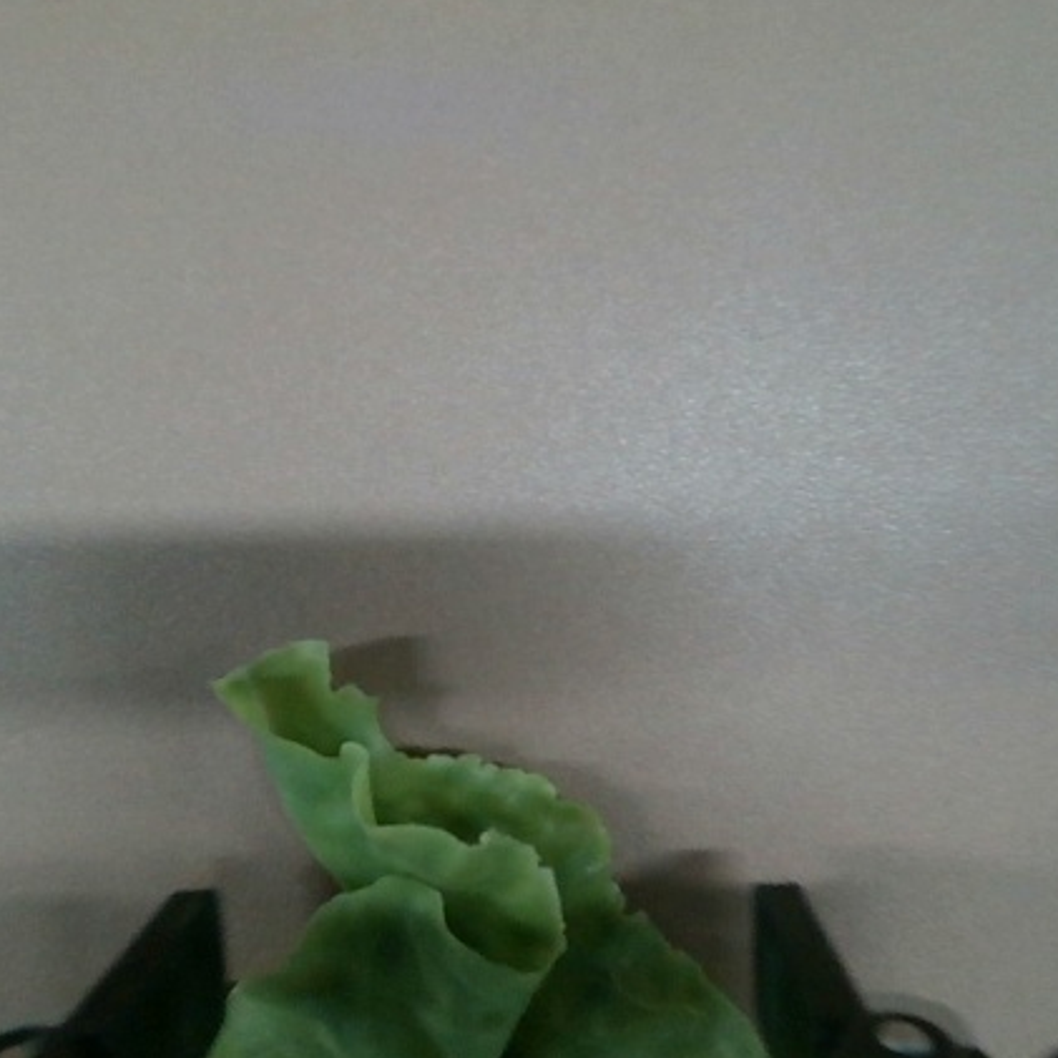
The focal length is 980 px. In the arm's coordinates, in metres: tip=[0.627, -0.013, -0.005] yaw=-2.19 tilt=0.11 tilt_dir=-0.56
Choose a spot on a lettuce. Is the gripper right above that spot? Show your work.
Lettuce: pixel (478, 1001)
Where the gripper would land: (490, 908)
Error right in the image ≈ 0.001 m
Error up in the image ≈ -0.001 m
Image right, in the arm's axes = (cos(yaw), sin(yaw)) = (cos(-2.19), sin(-2.19)) = (-0.580, -0.814)
Image up, in the arm's axes = (-sin(yaw), cos(yaw)) = (0.814, -0.580)
Move = error right × image right + error up × image up = 0.001 × (-0.580, -0.814) + (-0.001) × (0.814, -0.580) = (-0.001, 0.000) m
New position = tip + move = (0.627, -0.013) + (-0.001, 0.000) = (0.626, -0.013) m
Distance to move = √((-0.001)² + 0.000²) = 0.001 m
Lined up (within 0.02 m)? 0.001 < 0.02, so yes
